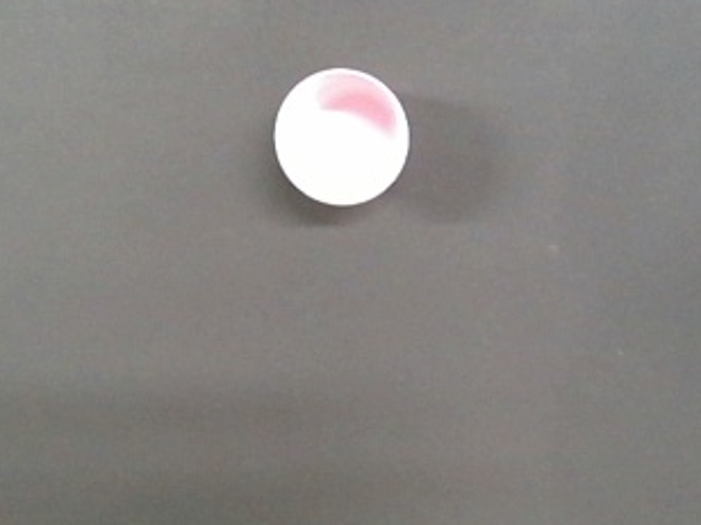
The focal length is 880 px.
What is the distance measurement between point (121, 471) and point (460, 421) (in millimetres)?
255

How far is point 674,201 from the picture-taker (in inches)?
22.63

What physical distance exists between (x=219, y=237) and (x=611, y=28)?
28.8 cm

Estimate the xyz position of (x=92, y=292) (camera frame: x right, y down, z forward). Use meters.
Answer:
(-0.183, 0.022, 0.626)

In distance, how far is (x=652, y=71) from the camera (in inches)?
22.16

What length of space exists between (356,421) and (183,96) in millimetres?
252

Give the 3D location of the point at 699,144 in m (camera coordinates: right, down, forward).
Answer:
(0.223, -0.075, 0.567)

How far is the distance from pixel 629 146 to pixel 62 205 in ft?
1.258

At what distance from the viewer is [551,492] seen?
61.7 cm

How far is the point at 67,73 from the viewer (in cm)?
60.1

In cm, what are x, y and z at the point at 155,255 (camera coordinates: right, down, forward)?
(-13.5, -0.4, 61.7)

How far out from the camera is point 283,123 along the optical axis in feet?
1.877

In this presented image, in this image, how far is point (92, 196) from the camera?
61.4 cm

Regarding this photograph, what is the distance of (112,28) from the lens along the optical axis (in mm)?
593

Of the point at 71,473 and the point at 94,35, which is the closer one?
the point at 94,35

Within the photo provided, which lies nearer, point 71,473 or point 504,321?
point 504,321

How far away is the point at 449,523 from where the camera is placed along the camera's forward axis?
2.062 feet

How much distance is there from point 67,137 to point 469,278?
0.290 m

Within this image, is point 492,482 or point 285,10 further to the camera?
point 492,482

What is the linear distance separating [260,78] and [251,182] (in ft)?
0.224

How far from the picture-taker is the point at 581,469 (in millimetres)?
612
